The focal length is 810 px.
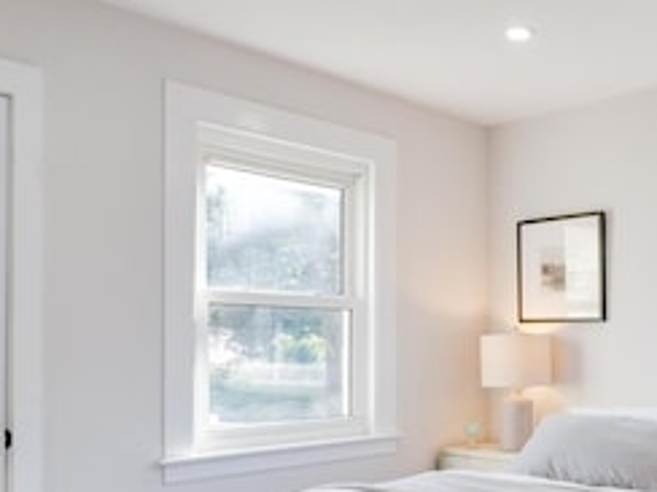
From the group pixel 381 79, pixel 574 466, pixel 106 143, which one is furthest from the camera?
pixel 381 79

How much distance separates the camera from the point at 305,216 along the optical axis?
3936mm

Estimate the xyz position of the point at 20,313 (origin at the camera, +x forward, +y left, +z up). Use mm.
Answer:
(3022, 988, -248)

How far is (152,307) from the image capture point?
332 centimetres

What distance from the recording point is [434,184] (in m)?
4.27

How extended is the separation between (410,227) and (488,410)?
1.10 meters

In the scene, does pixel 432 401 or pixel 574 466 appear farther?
pixel 432 401

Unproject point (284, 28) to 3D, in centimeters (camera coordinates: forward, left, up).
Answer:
(339, 13, 83)

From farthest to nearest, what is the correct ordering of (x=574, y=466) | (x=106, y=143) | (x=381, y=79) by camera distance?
1. (x=381, y=79)
2. (x=106, y=143)
3. (x=574, y=466)

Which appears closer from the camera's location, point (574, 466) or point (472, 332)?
point (574, 466)

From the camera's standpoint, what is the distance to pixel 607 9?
2927 mm

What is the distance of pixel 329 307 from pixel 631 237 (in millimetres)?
1471

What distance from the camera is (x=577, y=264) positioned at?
391 centimetres

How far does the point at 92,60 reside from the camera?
3306 millimetres

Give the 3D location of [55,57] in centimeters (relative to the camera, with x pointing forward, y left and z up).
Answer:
(323, 89, 63)

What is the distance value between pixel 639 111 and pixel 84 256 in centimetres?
247

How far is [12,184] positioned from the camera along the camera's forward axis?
3077 millimetres

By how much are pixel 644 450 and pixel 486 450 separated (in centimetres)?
138

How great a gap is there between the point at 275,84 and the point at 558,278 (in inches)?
63.7

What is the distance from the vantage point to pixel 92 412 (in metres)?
3.15

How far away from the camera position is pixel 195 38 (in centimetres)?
355

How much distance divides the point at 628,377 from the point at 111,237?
228 centimetres
